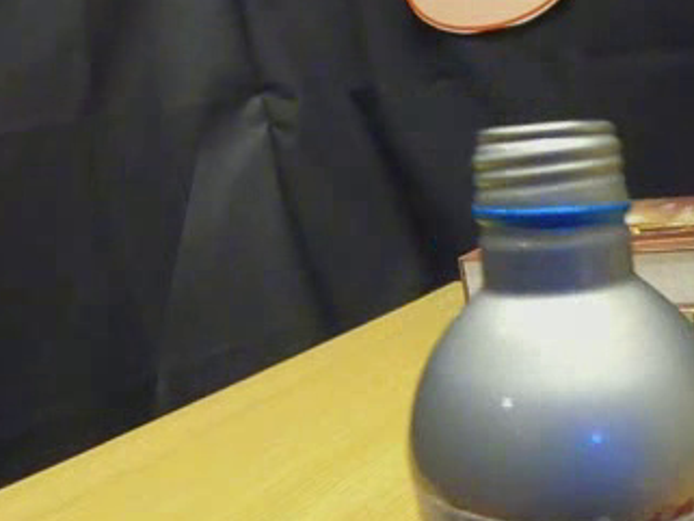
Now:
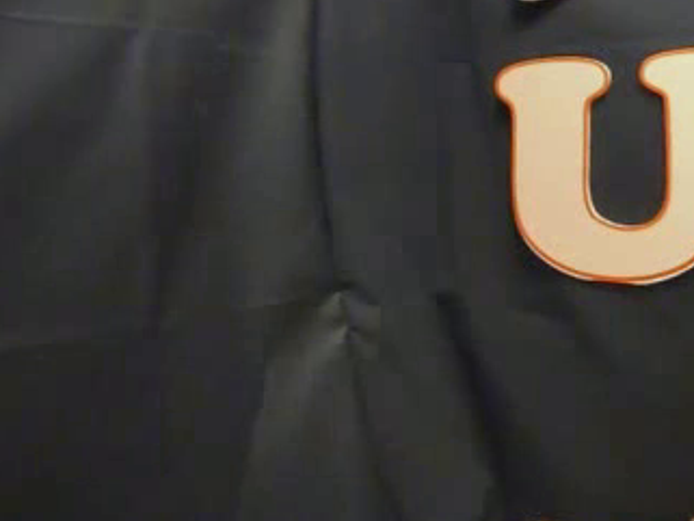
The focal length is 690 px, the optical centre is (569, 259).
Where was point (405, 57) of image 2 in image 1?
out of view
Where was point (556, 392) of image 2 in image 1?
[456, 148]
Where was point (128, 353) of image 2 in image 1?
[70, 143]
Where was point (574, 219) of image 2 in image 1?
out of view
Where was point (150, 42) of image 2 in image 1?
out of view
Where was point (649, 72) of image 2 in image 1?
out of view
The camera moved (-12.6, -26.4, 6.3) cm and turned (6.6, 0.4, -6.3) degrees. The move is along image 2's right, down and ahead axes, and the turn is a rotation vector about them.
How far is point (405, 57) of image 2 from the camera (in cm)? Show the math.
Match in image 1: out of view, so can't triangulate
Depth by eye ≈ 88.2 cm
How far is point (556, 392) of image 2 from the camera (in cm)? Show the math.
Match in image 1: (456, 148)
Lens distortion: too large to triangulate
Depth by eye ≈ 83.9 cm
